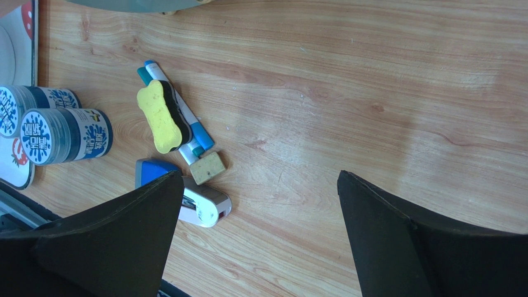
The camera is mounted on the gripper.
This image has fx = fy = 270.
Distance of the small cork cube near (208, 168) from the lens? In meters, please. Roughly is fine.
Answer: approximately 0.26 meters
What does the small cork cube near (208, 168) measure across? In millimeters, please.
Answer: approximately 22 millimeters
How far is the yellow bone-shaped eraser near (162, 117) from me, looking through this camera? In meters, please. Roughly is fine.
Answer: approximately 0.27 meters
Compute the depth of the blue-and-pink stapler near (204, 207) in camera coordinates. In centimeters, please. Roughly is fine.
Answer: approximately 26 centimeters
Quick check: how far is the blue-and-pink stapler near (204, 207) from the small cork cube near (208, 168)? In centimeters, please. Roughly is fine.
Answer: approximately 4 centimeters
